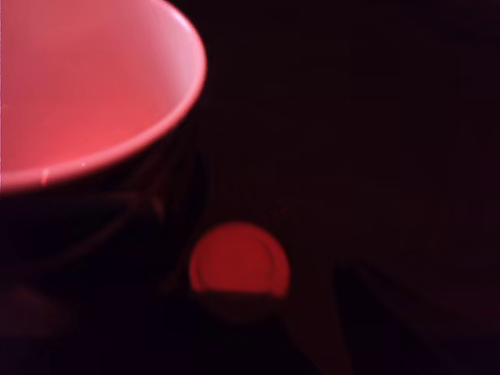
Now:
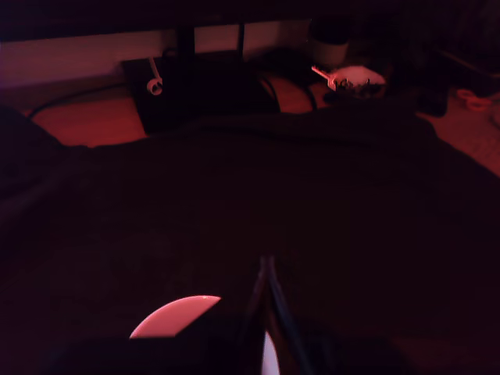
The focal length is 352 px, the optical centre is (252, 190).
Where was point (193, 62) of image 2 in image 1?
out of view
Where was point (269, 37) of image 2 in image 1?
out of view
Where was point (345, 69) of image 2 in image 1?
out of view
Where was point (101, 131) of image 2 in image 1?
out of view
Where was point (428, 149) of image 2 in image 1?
out of view
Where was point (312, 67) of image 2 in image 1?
out of view
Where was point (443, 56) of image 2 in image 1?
out of view
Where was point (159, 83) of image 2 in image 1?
out of view
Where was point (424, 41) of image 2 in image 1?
out of view
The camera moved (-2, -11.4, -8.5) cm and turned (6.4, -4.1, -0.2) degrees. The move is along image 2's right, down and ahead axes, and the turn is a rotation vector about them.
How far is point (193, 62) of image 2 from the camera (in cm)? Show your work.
In image 1: out of view, so can't triangulate
Depth ≈ 53.1 cm
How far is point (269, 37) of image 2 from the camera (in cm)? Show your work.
In image 1: out of view, so can't triangulate
Depth ≈ 58.0 cm
